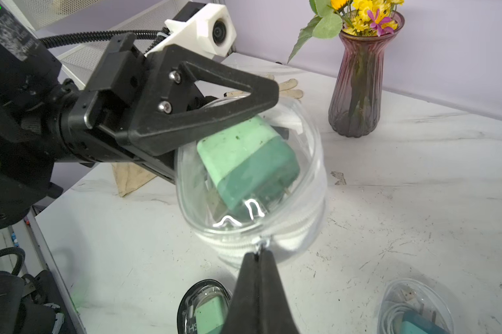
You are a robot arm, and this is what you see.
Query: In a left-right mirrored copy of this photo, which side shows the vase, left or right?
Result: Left.
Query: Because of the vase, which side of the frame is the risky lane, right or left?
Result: Right.
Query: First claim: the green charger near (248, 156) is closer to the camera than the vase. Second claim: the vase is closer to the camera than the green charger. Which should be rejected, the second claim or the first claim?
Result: The second claim.
